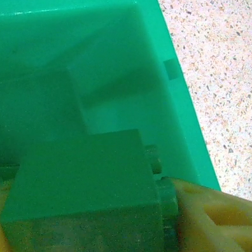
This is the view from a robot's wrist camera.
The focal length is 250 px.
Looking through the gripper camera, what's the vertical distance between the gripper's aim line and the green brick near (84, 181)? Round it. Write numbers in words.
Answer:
Up: two centimetres
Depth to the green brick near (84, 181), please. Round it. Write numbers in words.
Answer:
Seven centimetres
